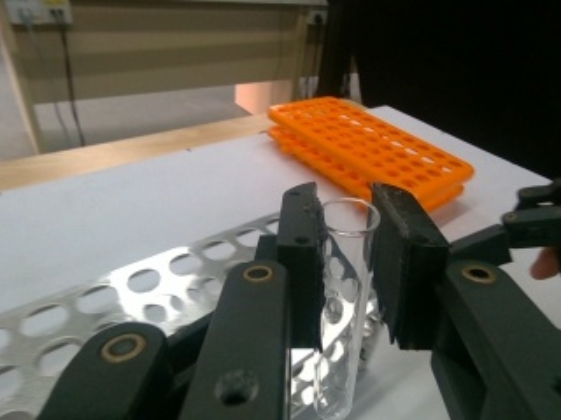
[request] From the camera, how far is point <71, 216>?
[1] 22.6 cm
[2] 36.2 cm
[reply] [2] 36.2 cm
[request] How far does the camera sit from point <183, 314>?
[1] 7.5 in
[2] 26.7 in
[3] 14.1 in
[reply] [1] 7.5 in
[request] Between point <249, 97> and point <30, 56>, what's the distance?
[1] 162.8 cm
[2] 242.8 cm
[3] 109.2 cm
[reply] [3] 109.2 cm
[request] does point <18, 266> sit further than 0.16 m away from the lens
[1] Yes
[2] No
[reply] [1] Yes
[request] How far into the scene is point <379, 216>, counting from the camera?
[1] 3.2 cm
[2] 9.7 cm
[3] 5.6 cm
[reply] [2] 9.7 cm
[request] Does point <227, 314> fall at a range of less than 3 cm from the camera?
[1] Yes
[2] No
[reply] [2] No
